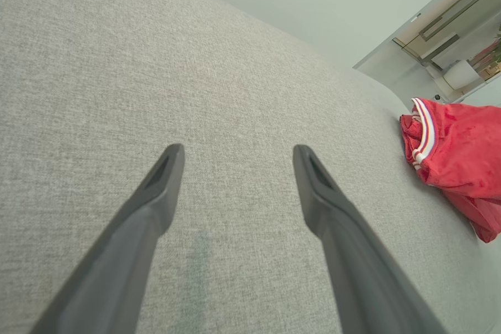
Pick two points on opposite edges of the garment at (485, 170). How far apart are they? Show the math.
Actual size ≈ 20.3 cm
Opposite edges: (478, 237), (492, 106)
Apparent size = √((492 − 478)² + (237 − 106)²) = 132 px
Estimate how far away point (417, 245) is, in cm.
28.4
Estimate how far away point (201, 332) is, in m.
0.130
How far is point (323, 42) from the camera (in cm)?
81.6
